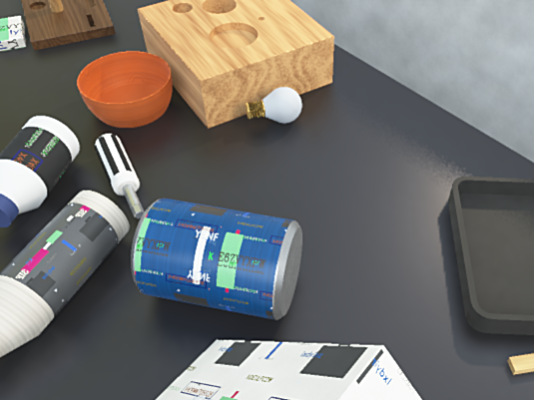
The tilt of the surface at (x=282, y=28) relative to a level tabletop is 0 degrees.
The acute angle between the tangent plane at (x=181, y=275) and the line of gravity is 26 degrees.
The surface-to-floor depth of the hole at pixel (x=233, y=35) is 9 mm.
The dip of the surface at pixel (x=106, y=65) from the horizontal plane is 85 degrees.
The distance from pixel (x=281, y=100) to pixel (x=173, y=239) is 227 mm.
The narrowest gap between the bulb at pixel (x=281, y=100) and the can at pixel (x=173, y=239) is 157 mm.
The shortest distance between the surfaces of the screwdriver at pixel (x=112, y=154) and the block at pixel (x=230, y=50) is 84 mm.
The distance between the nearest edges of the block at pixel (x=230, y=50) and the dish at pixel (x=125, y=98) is 5 mm.
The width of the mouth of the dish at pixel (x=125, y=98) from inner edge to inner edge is 90 mm.
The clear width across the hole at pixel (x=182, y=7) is 23 mm.
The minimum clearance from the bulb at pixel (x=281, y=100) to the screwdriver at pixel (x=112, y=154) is 122 mm.
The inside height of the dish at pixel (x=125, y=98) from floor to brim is 34 mm.
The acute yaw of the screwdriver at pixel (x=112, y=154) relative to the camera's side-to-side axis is 66 degrees.
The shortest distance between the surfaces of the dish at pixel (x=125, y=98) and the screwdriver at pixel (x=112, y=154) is 26 mm.
